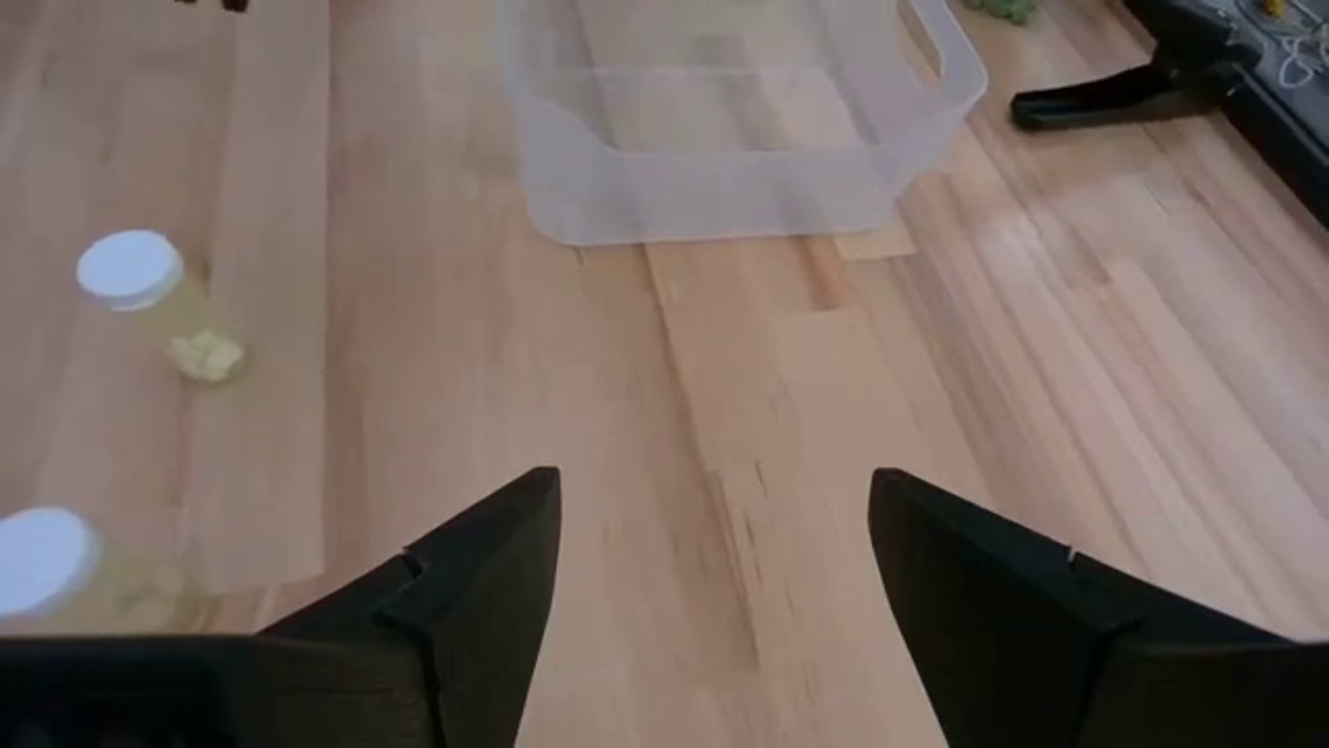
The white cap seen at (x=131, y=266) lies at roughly 209 mm from the camera.
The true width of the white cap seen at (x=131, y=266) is 26 mm.
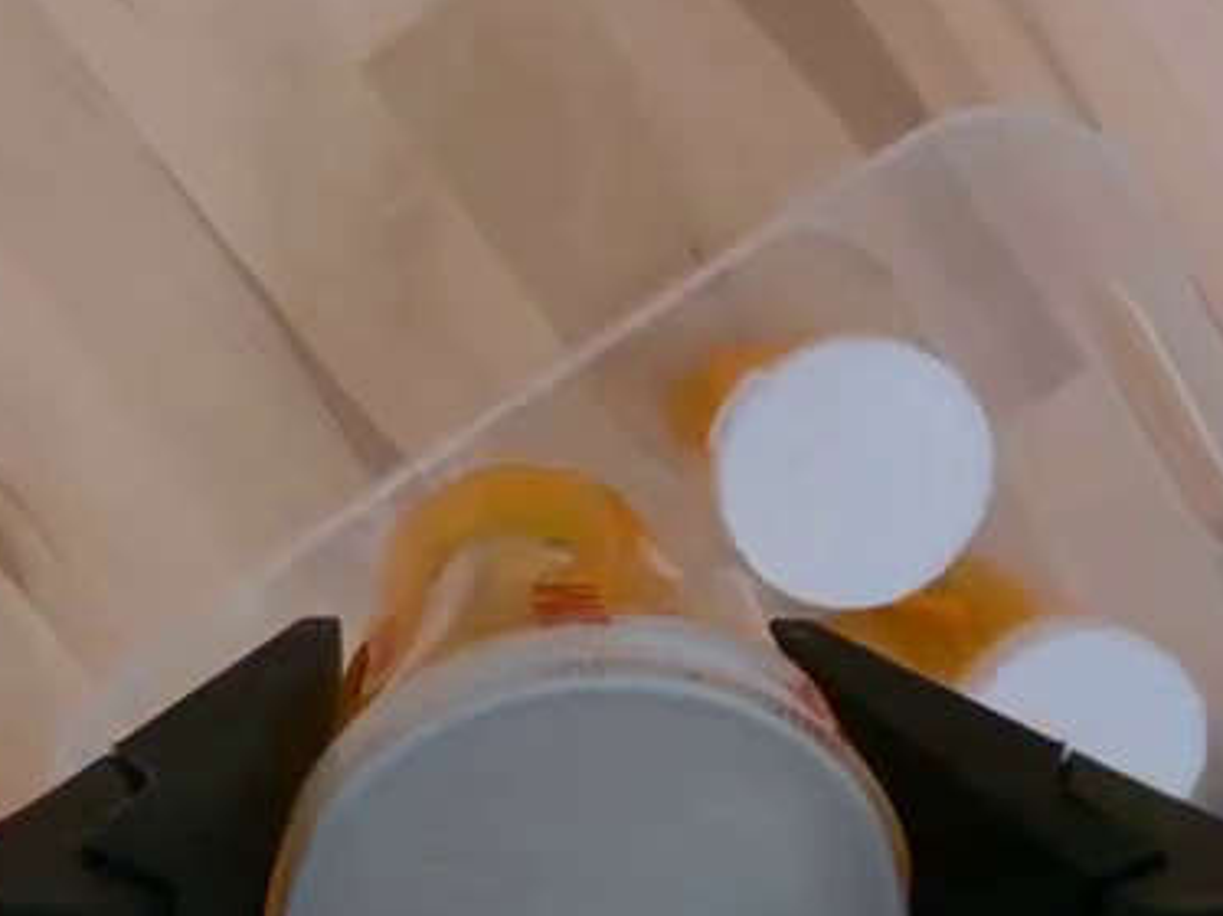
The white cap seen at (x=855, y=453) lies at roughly 173 mm from the camera.
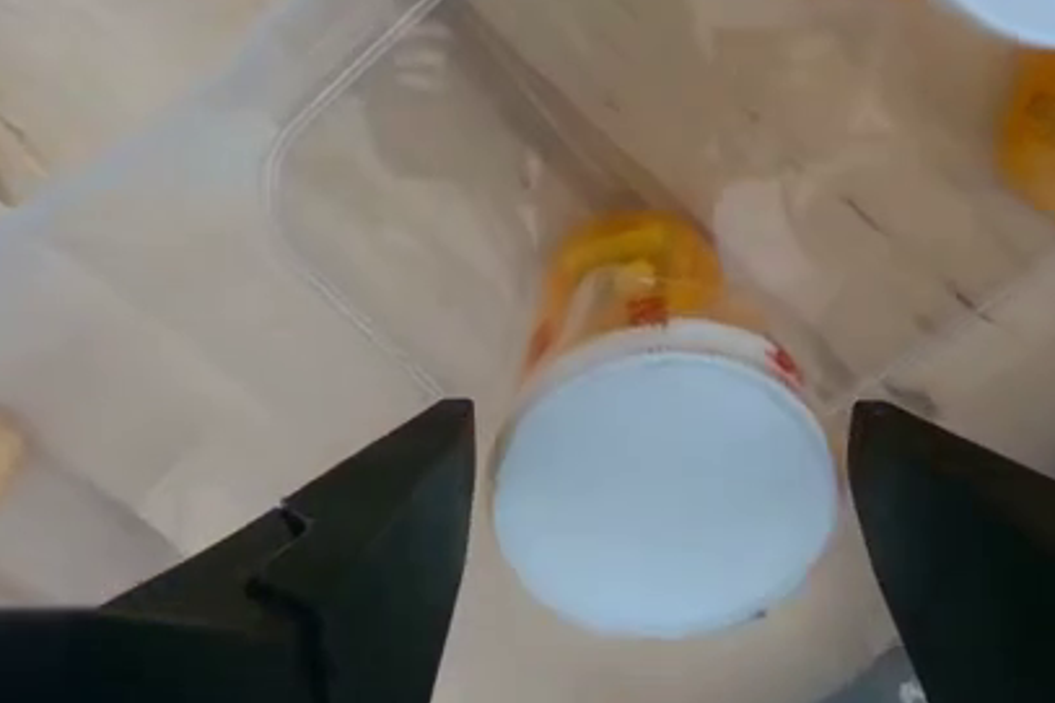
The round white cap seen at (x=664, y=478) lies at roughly 104 mm from the camera.
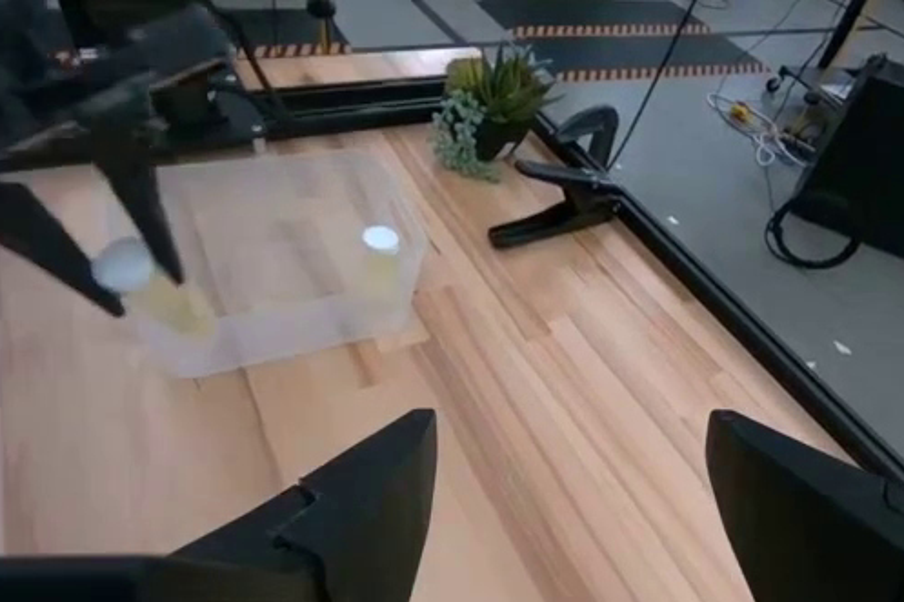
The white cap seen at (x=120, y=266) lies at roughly 269 mm from the camera.
